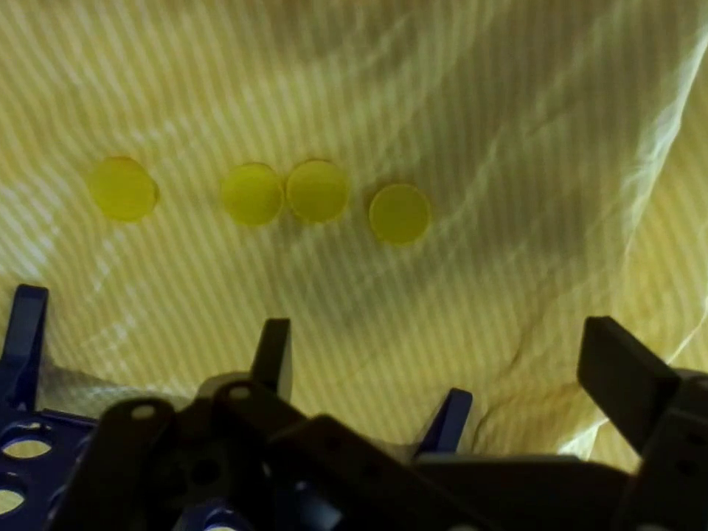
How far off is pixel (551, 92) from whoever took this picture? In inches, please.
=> About 9.5 in from the camera.
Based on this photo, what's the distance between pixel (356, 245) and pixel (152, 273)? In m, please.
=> Somewhere around 0.111 m.
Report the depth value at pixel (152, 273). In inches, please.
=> Around 11.4 in.
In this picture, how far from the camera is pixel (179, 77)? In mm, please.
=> I'd say 248 mm.
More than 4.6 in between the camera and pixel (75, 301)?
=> yes
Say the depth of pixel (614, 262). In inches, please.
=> The depth is 10.1 in.
